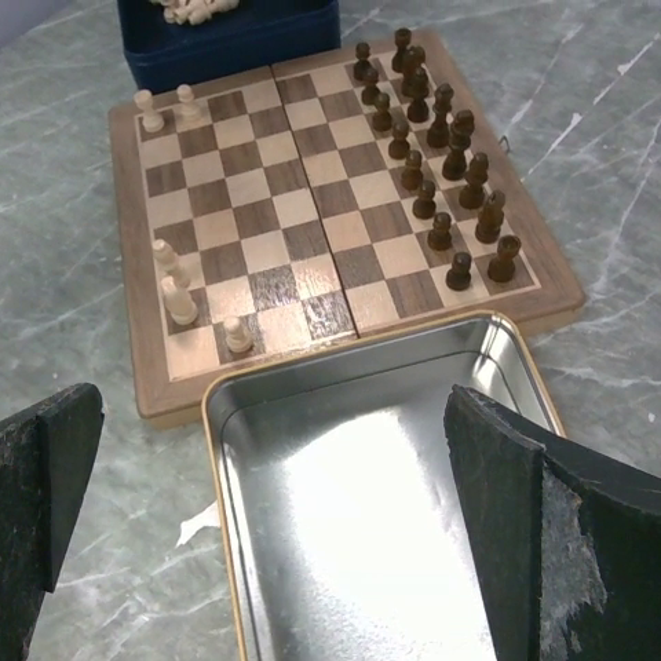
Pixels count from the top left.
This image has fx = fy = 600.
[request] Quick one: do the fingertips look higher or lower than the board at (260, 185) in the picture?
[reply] lower
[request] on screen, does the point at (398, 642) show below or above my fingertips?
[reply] below
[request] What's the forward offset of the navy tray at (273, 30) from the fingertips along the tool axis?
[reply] approximately 41.7 centimeters
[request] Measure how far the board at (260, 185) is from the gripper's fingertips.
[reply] approximately 32.0 centimeters
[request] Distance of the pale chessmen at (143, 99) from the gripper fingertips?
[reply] approximately 38.3 centimeters
